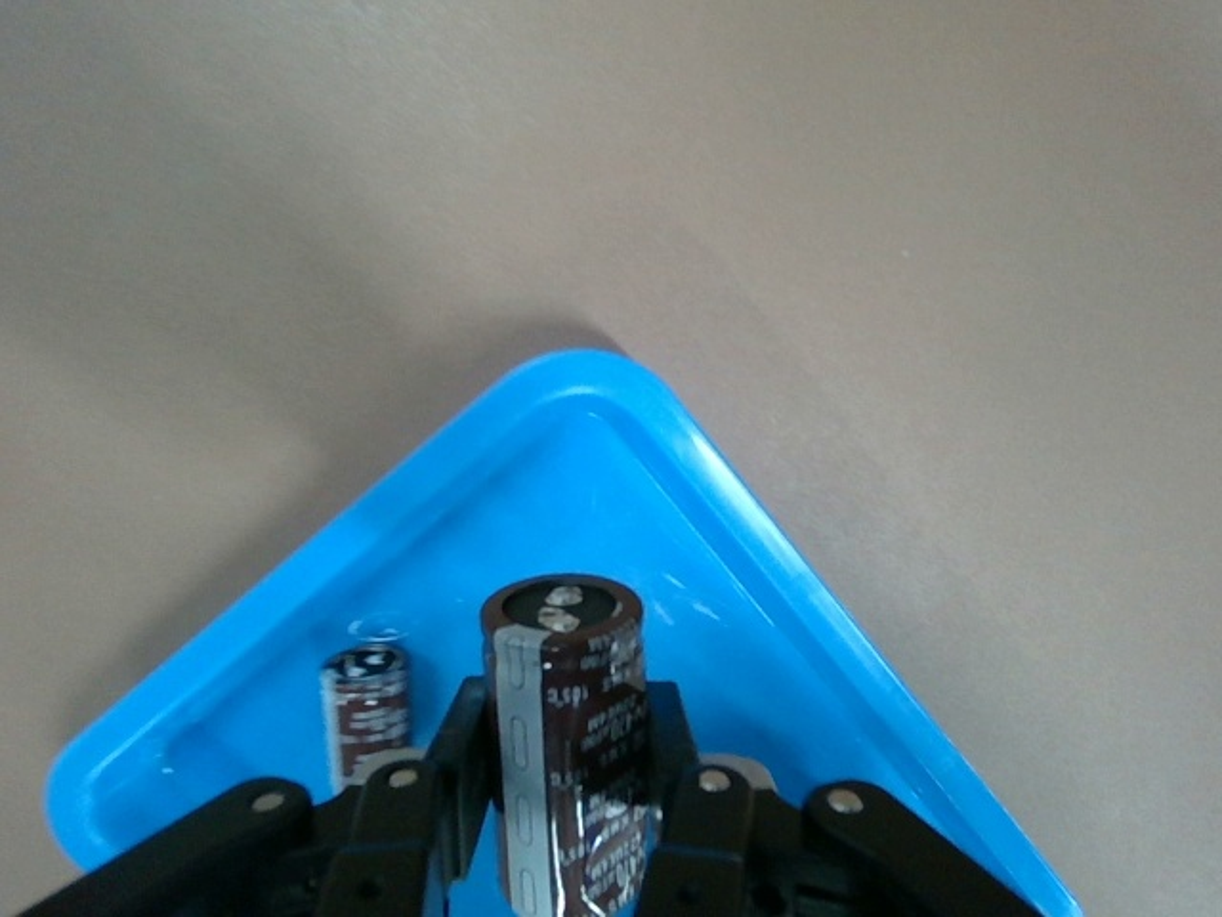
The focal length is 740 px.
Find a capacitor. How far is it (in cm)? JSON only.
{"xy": [562, 635], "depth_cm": 12.9}
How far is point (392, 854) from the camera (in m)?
0.091
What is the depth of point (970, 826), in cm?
26.6
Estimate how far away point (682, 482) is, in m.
0.242
